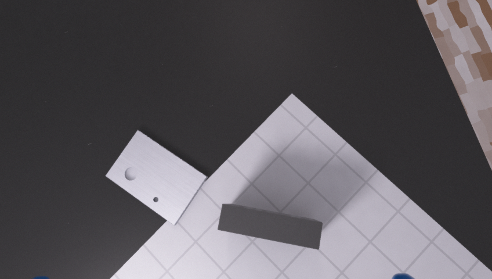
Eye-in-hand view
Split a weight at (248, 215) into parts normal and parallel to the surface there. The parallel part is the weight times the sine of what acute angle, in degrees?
0°.

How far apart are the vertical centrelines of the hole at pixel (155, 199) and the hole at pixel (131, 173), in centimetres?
5 centimetres.

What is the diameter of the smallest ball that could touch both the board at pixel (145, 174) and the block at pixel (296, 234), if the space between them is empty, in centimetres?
5 centimetres.

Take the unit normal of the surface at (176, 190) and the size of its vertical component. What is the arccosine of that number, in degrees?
0°.

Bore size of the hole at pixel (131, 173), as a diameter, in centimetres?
2 centimetres.

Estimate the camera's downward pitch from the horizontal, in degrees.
79°.

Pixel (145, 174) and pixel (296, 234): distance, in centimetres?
22 centimetres.

